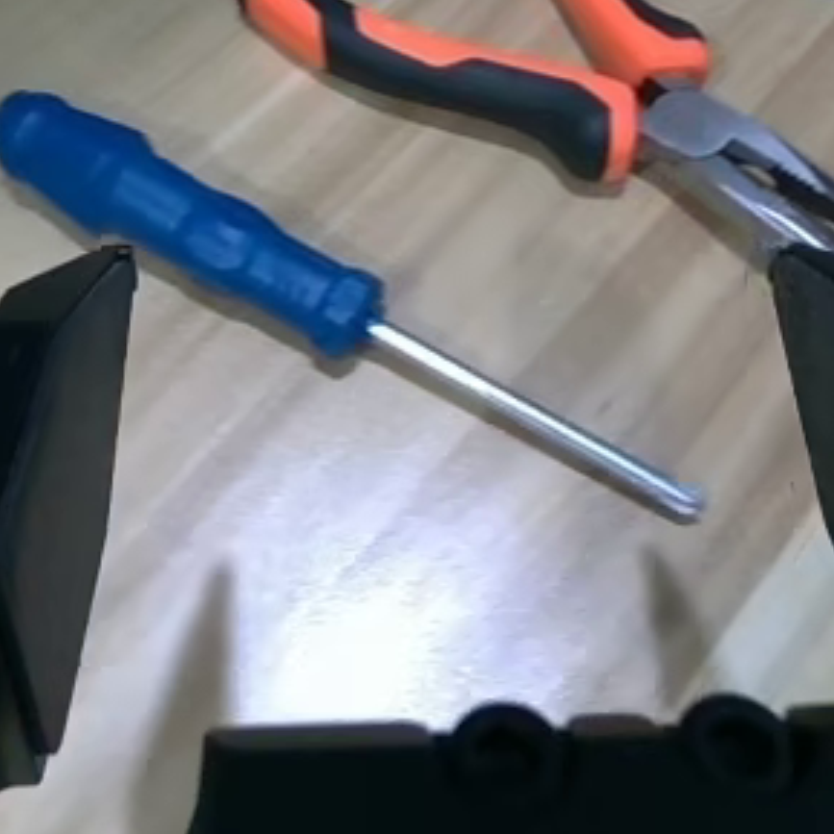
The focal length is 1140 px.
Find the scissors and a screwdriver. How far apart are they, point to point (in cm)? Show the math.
Scissors: pixel (639, 108), depth ≈ 24.2 cm
Screwdriver: pixel (93, 165), depth ≈ 22.1 cm
Difference in the image plane ≈ 11.0 cm
Depth difference = 24.2 - 22.1 = 2.1 cm
Total distance = sqrt(difference in the image plane^2 + depth difference^2) = sqrt(11.0^2 + 2.1^2) = 11.2 cm
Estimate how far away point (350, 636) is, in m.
0.198
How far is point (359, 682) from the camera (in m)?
0.195
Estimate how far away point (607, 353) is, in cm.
22.6
